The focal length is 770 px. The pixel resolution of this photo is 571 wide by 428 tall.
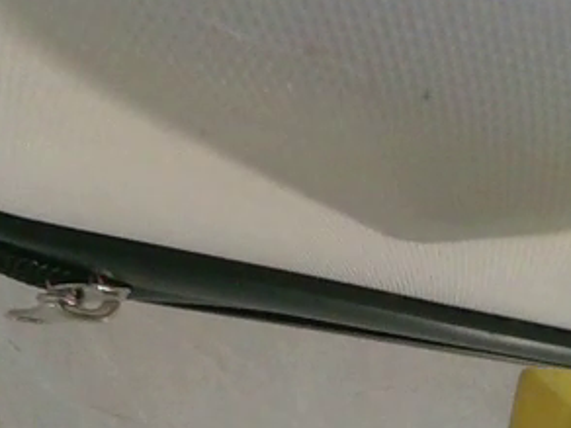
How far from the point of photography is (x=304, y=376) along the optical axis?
260 mm

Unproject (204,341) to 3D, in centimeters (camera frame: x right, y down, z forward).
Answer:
(-2.6, 4.0, 25.1)

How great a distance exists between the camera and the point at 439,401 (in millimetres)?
274

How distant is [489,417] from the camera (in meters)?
0.279

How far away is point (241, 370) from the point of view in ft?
0.831

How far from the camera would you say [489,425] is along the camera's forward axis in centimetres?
27.8

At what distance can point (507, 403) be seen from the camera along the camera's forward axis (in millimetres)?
282

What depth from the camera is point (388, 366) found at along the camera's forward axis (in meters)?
0.270

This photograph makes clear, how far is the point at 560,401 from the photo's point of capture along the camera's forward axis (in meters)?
0.084

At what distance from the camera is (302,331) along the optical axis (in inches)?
10.31
